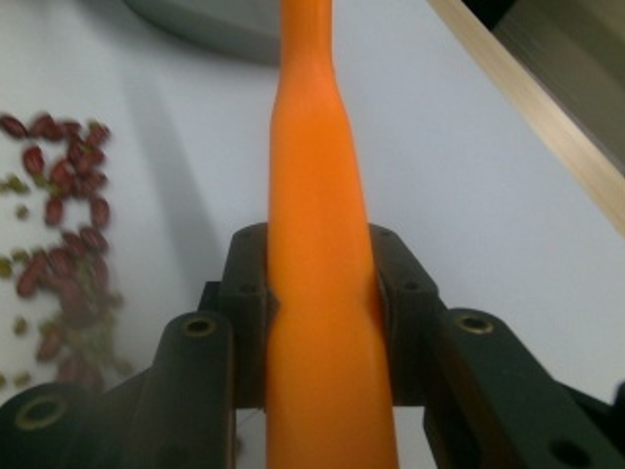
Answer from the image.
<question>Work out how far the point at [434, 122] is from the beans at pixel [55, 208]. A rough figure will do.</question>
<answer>23 centimetres</answer>
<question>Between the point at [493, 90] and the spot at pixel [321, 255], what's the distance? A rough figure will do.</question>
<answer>32 centimetres</answer>
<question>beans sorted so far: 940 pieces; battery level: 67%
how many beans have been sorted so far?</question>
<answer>940 pieces have been sorted so far.</answer>
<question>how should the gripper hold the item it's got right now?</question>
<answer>keep a firm, steady grip</answer>
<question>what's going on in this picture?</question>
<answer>a black gripper is holding a long orange handle-like object over a white surface, with small red and green beans scattered on the left.</answer>
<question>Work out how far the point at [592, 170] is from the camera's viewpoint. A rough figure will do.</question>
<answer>36 centimetres</answer>
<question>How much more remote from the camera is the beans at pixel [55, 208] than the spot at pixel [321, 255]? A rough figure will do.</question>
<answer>8 centimetres</answer>
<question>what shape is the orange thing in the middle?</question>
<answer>it's long and smooth, narrower at the top and wider lower down.</answer>
